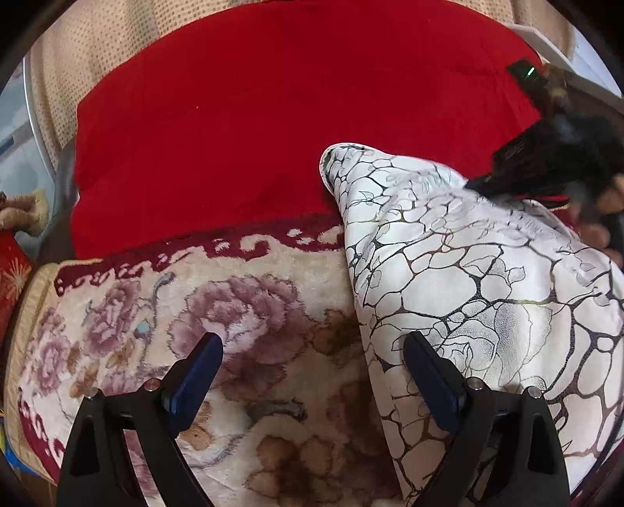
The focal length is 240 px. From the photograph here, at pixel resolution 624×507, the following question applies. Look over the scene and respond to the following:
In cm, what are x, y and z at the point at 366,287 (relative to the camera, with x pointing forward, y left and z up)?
(14.4, -3.4, -1.2)

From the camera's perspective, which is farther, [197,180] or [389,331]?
[197,180]

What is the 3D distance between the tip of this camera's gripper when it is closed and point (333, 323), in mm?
69

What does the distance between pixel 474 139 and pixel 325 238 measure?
33.0 centimetres

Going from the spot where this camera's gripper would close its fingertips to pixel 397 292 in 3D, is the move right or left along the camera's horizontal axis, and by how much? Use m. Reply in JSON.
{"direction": "right", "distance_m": 0.048}

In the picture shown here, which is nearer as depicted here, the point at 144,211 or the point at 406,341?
the point at 406,341

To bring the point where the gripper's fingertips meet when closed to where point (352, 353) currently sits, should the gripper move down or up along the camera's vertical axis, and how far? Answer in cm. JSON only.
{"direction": "down", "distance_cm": 3.2}

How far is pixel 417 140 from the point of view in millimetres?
318

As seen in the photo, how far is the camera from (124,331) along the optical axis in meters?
0.214

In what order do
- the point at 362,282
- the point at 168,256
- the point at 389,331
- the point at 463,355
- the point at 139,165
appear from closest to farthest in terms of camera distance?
the point at 463,355
the point at 389,331
the point at 362,282
the point at 168,256
the point at 139,165

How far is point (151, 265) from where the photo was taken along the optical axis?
302 mm

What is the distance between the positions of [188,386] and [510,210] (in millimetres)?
216

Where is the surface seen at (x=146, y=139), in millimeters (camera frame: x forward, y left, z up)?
(341, 328, 255)

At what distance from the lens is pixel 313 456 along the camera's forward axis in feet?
0.403

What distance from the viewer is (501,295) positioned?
9.2 centimetres

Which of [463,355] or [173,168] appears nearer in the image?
[463,355]

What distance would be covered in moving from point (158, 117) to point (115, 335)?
1.327 feet

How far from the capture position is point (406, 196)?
0.570 ft

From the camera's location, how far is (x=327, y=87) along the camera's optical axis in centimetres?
30.9

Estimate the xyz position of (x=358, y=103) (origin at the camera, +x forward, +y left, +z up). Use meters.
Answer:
(0.310, -0.075, 0.262)

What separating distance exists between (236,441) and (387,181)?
0.800ft

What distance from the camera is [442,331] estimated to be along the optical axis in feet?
0.337

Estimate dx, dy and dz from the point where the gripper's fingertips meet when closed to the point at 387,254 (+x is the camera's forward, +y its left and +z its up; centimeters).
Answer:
(1.4, -4.8, 4.3)

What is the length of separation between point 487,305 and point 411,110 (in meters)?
0.353

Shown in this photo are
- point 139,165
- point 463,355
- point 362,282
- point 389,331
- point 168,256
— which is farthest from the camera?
point 139,165

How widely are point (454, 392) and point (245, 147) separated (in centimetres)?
38.9

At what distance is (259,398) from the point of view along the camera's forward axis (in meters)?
0.158
